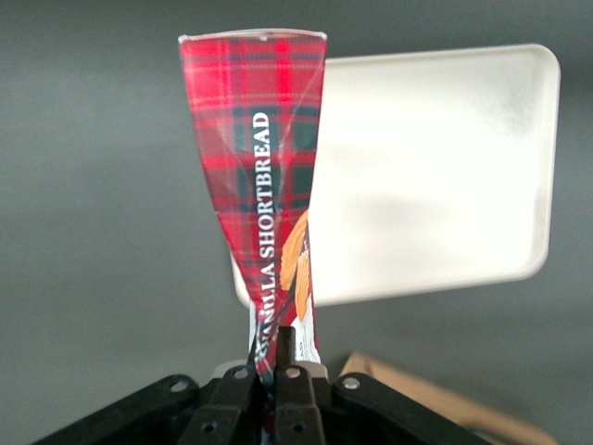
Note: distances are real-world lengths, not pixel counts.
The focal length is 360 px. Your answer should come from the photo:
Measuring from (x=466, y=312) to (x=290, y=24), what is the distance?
1.326 feet

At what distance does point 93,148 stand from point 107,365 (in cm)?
25.9

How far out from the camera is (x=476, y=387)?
49.3 cm

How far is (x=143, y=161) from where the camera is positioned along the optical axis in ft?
1.270

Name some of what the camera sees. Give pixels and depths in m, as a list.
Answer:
- red cookie box [255,158]: 0.112 m

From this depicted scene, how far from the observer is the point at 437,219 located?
43.1cm

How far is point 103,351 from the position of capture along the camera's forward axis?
1.414 ft

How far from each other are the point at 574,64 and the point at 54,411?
29.11 inches

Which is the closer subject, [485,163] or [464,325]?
[485,163]

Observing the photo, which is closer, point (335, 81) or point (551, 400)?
point (335, 81)

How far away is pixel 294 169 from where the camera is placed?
0.115 metres

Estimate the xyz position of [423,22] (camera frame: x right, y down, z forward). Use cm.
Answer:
(13.3, -21.9, 38.1)

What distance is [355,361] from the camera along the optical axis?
45.0 centimetres

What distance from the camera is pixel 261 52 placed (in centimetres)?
10.5

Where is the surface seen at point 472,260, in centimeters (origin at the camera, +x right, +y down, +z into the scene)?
(21.6, 4.1, 44.8)

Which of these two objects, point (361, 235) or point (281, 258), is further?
point (361, 235)

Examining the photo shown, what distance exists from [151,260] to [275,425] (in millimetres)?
365

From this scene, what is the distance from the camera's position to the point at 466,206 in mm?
431
